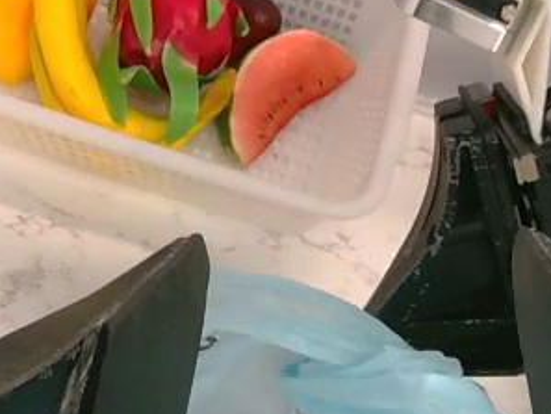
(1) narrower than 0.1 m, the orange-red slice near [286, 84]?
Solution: yes
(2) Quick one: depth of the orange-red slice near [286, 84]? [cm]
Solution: 59.2 cm
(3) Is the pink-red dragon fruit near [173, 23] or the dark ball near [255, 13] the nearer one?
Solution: the pink-red dragon fruit
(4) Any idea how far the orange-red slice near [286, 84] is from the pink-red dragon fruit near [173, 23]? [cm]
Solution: 11.1 cm
